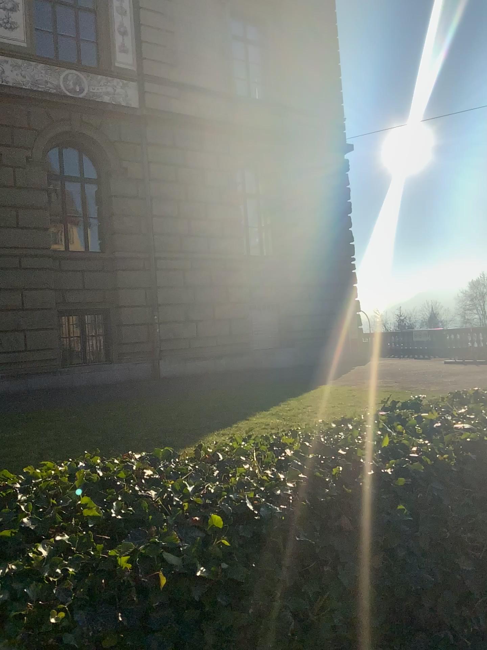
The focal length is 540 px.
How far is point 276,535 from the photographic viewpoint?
55.0 inches

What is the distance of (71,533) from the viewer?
51.4 inches

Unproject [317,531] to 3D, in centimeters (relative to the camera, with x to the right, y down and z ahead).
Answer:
(20, 58, 148)

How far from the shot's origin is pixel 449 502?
170 cm

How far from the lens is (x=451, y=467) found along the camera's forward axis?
181 cm

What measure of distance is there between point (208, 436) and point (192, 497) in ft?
2.11

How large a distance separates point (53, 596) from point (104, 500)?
0.38m

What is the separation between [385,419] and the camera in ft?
7.50

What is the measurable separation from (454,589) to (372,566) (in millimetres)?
296

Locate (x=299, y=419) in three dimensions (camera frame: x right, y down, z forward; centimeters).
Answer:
(26, 46, 246)

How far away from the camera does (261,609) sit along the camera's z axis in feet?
3.95

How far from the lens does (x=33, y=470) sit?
163cm

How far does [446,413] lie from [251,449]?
95 cm

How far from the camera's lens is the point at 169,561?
4.03ft

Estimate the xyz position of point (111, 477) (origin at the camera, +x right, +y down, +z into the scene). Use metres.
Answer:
(-0.39, 0.47, 1.60)

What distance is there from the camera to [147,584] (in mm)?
1159
